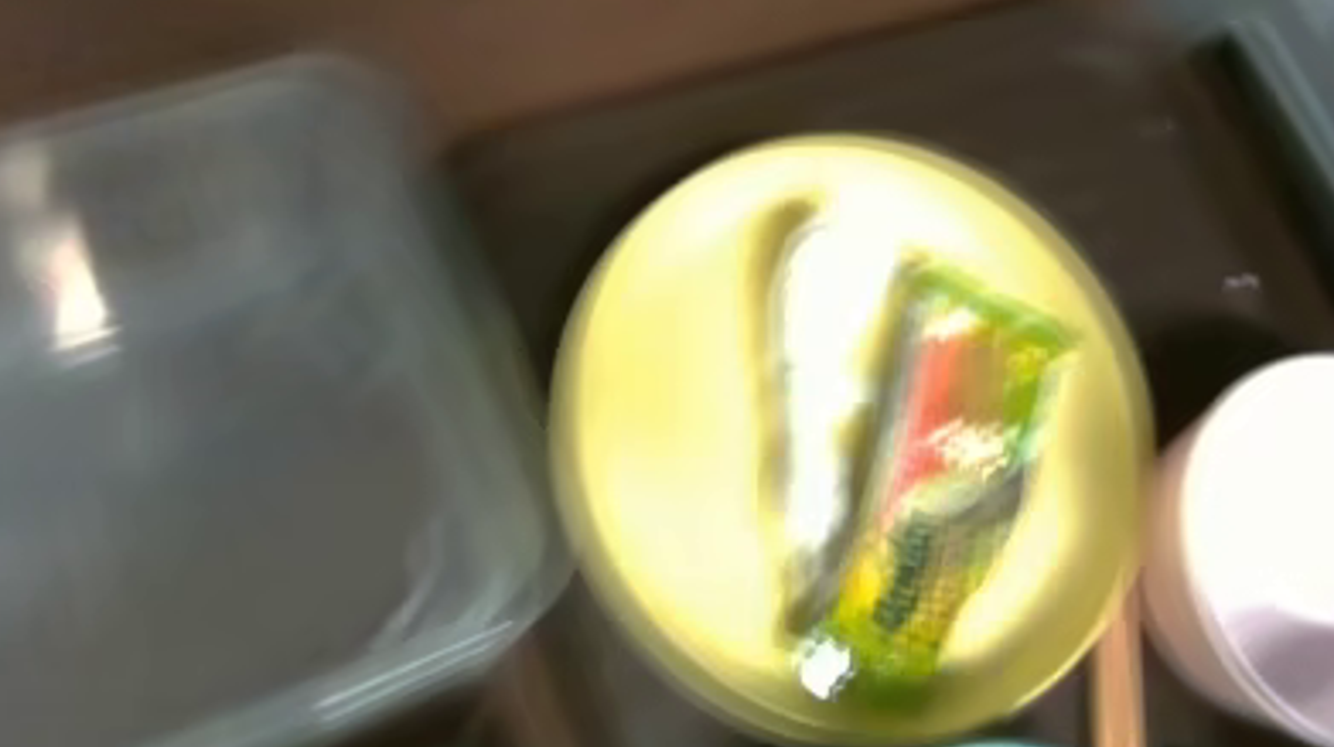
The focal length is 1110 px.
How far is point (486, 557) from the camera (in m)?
0.316
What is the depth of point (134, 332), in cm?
31.2
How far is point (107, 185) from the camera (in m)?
0.322
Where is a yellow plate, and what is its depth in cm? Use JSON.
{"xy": [663, 428], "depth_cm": 33.9}
